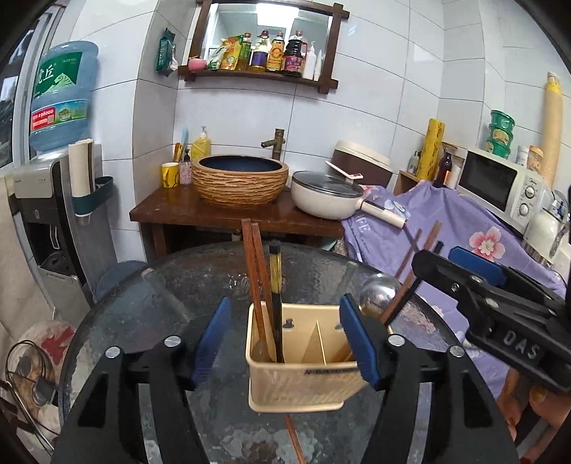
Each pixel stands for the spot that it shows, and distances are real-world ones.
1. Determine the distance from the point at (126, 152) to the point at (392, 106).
129.0 centimeters
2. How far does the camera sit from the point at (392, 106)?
98.2 centimeters
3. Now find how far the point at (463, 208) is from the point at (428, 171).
34.9 centimeters
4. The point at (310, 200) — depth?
75.7 centimeters
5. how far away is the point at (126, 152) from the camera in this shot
60.8 centimeters
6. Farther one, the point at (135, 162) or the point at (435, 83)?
The point at (435, 83)
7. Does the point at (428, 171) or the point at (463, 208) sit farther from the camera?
The point at (428, 171)
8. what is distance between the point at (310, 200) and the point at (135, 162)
66.7 centimeters
